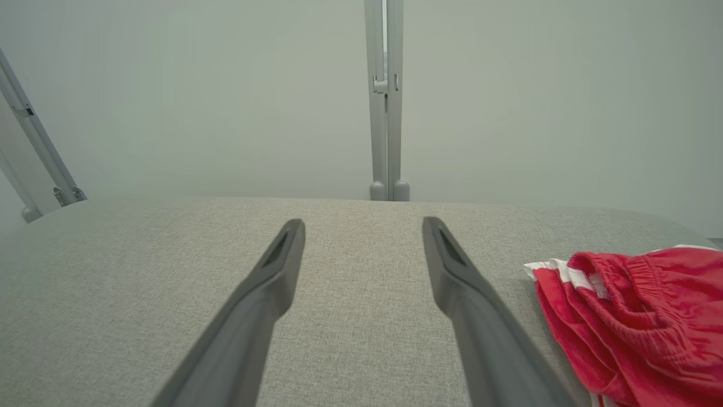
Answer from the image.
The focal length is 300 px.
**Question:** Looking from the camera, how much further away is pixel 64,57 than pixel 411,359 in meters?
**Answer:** 0.445 m.

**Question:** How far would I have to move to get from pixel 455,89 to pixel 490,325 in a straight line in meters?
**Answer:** 0.601 m.

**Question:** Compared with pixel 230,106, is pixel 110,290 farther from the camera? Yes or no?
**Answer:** No.

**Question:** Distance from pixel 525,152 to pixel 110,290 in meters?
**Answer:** 0.709 m.

